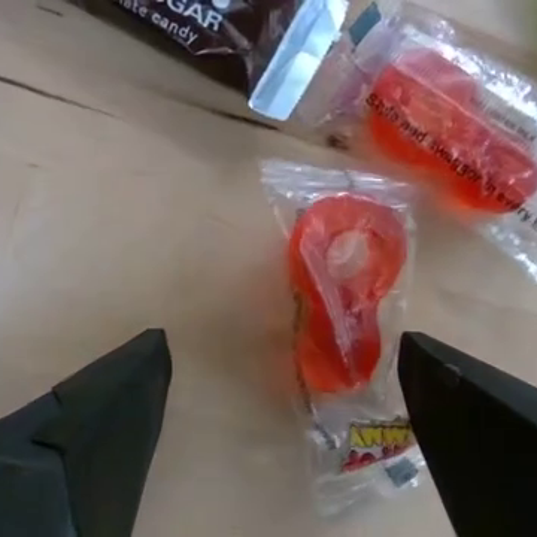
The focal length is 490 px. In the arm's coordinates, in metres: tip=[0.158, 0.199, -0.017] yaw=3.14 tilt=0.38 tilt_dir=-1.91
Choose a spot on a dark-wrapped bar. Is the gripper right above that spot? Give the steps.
Dark-wrapped bar: at (211, 23)
Going straight down, the gripper lands at: (289, 357)
Error right in the picture ≈ -0.018 m
Error up in the picture ≈ 0.069 m
Picture right, in the arm's axes = (cos(yaw), sin(yaw)) = (cos(3.14), sin(3.14)) = (-1.000, 0.002)
Picture up, in the arm's axes = (-sin(yaw), cos(yaw)) = (-0.002, -1.000)
Move = error right × picture right + error up × picture up = -0.018 × (-1.000, 0.002) + 0.069 × (-0.002, -1.000) = (0.018, -0.069) m
New position = tip + move = (0.158, 0.199) + (0.018, -0.069) = (0.176, 0.130) m
Distance to move = √(0.018² + (-0.069)²) = 0.071 m
Lined up (within 0.02 m)? 0.071 ≥ 0.02, so no
